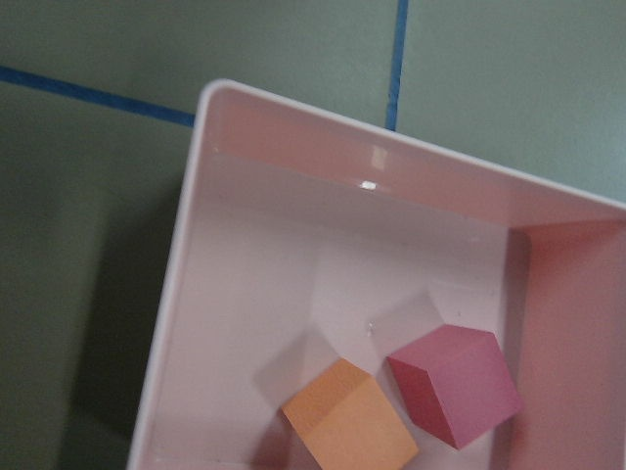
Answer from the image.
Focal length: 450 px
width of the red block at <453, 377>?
84 mm
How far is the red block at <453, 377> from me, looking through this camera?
321 mm
